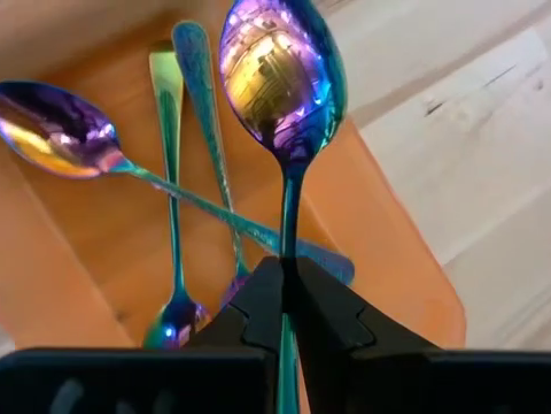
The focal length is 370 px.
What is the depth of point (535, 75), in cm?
22.3
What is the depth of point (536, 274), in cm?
21.6
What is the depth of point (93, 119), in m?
0.16
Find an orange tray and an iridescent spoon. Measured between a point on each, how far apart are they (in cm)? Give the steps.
Orange tray: pixel (59, 242), depth ≈ 17.4 cm
Iridescent spoon: pixel (280, 56), depth ≈ 9.2 cm
Gap in the image plane ≈ 11.2 cm
Depth gap = 17.4 − 9.2 = 8.2 cm
Total distance = √(gap in the image plane² + depth gap²) = √(11.2² + 8.2²) = 13.9 cm
